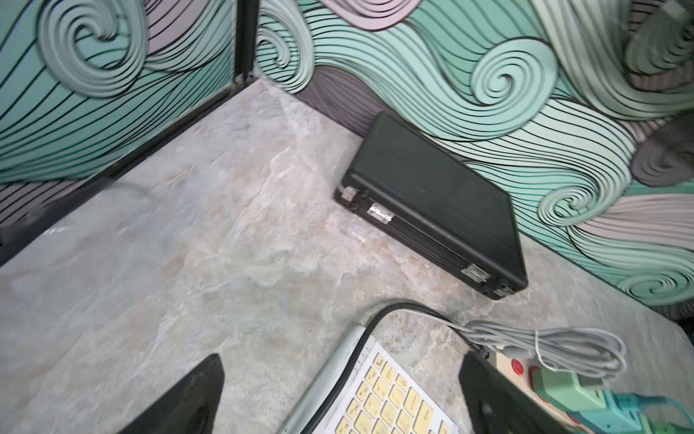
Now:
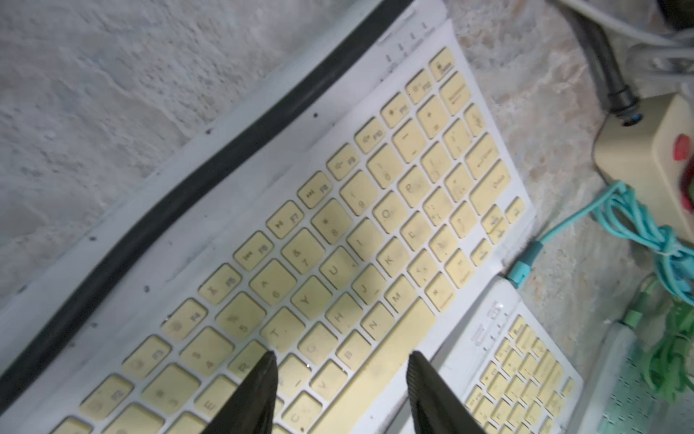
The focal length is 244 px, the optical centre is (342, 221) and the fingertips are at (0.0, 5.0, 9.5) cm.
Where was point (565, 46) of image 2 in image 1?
[436, 326]
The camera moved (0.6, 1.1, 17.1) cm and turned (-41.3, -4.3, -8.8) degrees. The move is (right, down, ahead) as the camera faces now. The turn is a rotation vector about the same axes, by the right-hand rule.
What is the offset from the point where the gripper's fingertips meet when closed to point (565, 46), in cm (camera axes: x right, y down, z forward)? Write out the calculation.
Same point in image 1: (436, 326)
Lens distortion: small
Corrected for the turn = (436, 326) rotated by (41.3, 4.3, 8.8) degrees = (449, 157)
Parallax in x = 449 - 565 = -116 px
Pixels from centre = 449 - 342 = 107 px
Depth = (focal length * move right - pixels from centre * move ahead) / parallax = (244 * 0.6 - 107 * 17.1) / (-116) = (146.4 - 1829.7) / (-116) = -1683.3 / (-116) = 14.5 cm
Right of the camera ≈ 13.3 cm
Down from the camera ≈ -9.8 cm
From the fingertips = (right, down, depth) - fingertips = (13.3, -9.8, 14.5) - (0.0, 5.0, 9.5) = (13.3, -14.8, 5.0) cm
Is that point where the fingertips would close? no
